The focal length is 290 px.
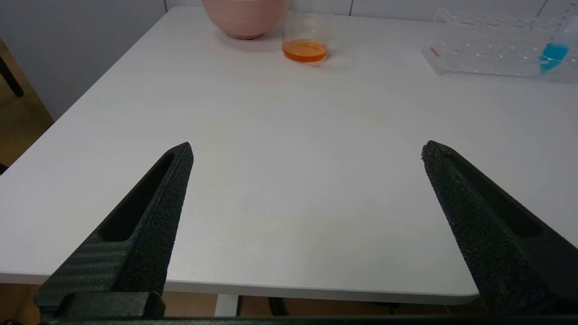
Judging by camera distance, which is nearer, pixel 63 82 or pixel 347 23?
pixel 347 23

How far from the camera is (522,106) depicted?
15.55 inches

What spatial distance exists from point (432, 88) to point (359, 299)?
1.080ft

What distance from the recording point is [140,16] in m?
0.653

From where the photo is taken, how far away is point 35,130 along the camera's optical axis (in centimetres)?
134.3

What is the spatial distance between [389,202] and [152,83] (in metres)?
0.338

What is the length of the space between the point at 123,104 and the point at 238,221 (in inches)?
9.09

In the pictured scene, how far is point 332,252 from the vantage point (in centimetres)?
23.1

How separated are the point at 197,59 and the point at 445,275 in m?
0.423

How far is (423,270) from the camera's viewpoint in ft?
0.733

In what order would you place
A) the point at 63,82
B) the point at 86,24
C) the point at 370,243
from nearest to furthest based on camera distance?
the point at 370,243 → the point at 86,24 → the point at 63,82

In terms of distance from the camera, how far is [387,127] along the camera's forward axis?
34.9 cm

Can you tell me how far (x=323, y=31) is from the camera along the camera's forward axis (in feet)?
1.591

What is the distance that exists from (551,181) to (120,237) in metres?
0.389

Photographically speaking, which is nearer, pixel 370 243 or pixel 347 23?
pixel 370 243

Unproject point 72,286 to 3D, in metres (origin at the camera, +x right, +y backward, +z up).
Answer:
(-0.047, -0.063, -0.028)

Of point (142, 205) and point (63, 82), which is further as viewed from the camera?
point (63, 82)

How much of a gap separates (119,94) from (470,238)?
410 mm

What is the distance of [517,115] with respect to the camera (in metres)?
0.381

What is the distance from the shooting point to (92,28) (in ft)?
2.208

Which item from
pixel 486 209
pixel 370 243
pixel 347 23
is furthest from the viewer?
pixel 347 23

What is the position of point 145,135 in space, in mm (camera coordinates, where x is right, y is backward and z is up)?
(-156, -322, 28)

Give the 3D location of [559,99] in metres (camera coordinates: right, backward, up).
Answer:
(0.390, -0.411, 0.086)
